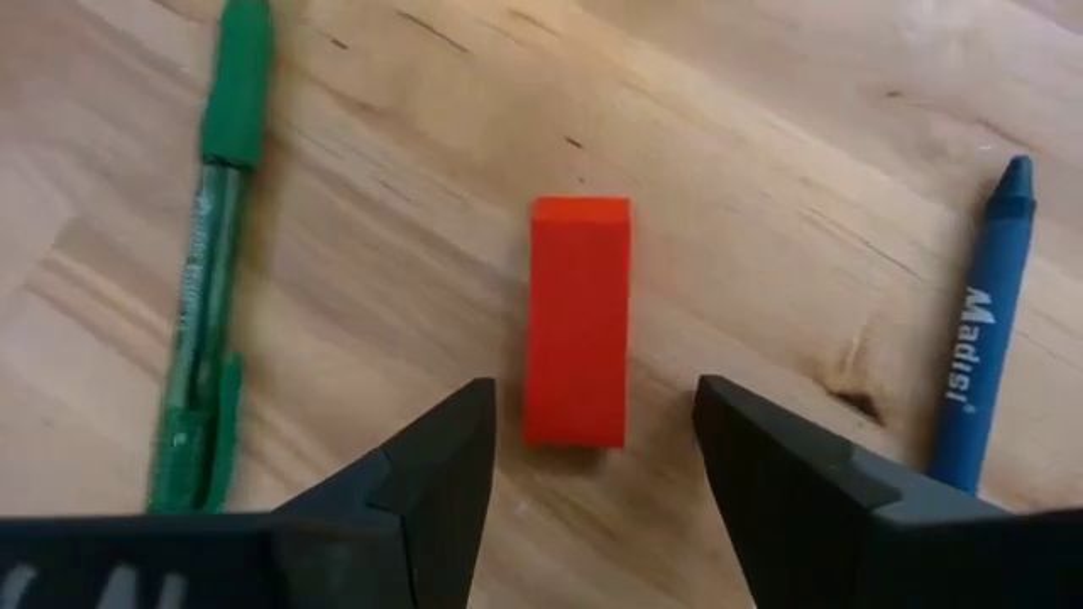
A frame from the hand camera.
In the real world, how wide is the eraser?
1.9 centimeters
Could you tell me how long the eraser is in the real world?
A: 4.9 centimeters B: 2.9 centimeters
A
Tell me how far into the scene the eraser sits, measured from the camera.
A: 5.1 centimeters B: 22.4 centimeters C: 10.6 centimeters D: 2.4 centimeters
C
